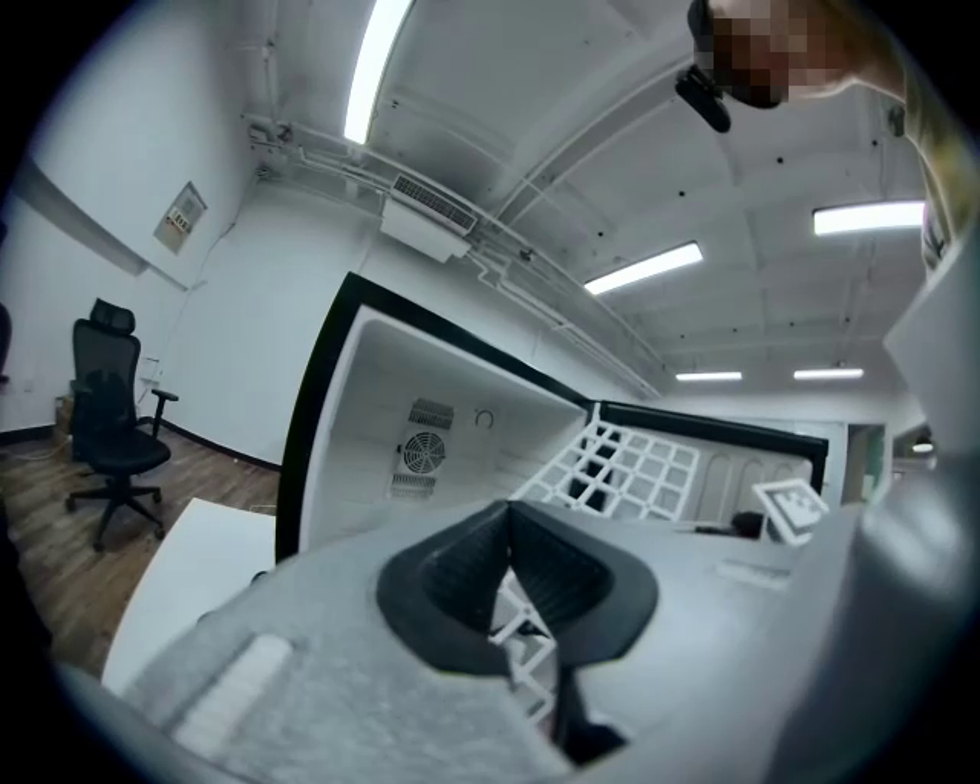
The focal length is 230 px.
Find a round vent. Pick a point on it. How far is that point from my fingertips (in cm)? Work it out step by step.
Where the fingertips would meet: pixel (511, 496), depth ≈ 11.0 cm
Round vent: pixel (423, 454), depth ≈ 42.4 cm
Forward = object depth − fingertip depth = 42.4 − 11.0 = 31.4 cm
Right of the fingertips ≈ -14.7 cm
Down from the fingertips ≈ 6.8 cm
Distance = √(forward² + right² + down²) = √(31.4² + (-14.7)² + 6.8²) = 35.3 cm
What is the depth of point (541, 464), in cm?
43.2
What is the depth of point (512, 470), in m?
0.481
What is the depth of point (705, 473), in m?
0.274
